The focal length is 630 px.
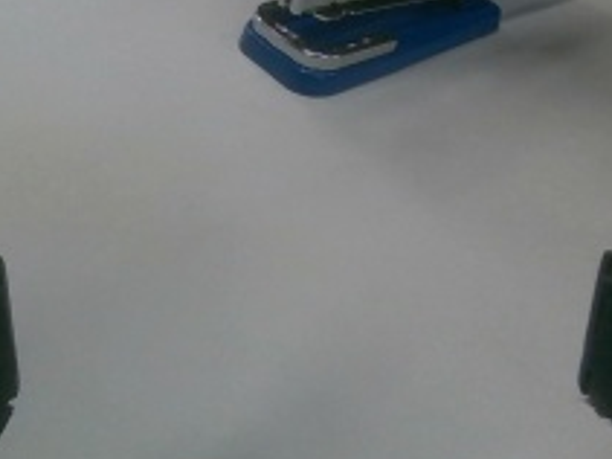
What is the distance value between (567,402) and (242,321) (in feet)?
0.30

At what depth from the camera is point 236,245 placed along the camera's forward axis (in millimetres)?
198

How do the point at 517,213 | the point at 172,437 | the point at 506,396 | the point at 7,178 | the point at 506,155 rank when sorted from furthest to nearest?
1. the point at 506,155
2. the point at 517,213
3. the point at 7,178
4. the point at 506,396
5. the point at 172,437

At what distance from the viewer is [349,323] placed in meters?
0.18

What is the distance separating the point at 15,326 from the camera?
16.2cm

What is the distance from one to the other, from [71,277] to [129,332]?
0.03m

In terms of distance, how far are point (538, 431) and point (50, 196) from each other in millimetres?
160

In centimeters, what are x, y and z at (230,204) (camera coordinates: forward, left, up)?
(21.1, 2.6, 0.8)

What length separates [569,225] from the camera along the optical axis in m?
0.23

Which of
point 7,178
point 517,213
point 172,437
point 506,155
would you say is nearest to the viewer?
point 172,437

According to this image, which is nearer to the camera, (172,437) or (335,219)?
(172,437)

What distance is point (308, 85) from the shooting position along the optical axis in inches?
10.35

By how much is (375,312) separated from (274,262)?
0.03 meters

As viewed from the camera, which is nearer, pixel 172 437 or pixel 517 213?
pixel 172 437

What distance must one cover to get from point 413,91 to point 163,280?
0.15m

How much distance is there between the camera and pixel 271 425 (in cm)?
15.7

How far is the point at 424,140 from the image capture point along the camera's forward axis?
0.837 ft

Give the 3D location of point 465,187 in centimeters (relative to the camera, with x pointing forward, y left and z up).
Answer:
(23.8, -5.7, 1.5)

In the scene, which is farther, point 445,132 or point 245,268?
point 445,132

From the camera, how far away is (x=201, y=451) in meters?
0.15

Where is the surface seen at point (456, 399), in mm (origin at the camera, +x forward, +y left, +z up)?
(172, -40, -45)

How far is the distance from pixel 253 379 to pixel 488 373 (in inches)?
2.60

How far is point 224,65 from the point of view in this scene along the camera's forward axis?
272 millimetres
